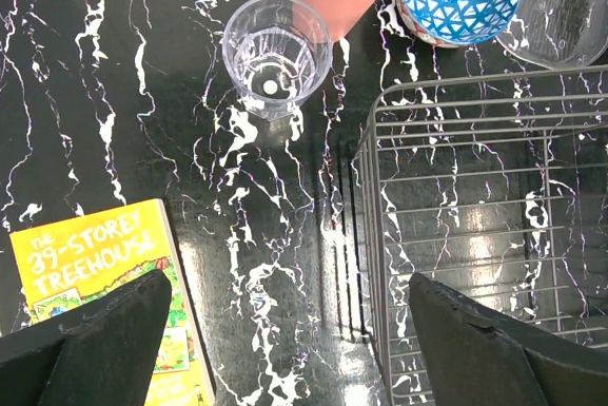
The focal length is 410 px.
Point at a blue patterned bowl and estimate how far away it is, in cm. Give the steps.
Location: (462, 5)
Edge pixels: (398, 6), (517, 6)
Span in pixels = 517 − 398 = 119 px
Physical span ≈ 10.3 cm
Distance from the camera = focal length × physical span ÷ span in pixels = 410 × 10.3 ÷ 119 = 35.5 cm
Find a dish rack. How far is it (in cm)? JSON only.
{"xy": [497, 185], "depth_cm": 42.7}
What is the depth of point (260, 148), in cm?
39.8
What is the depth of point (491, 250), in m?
0.426
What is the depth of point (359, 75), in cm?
41.0
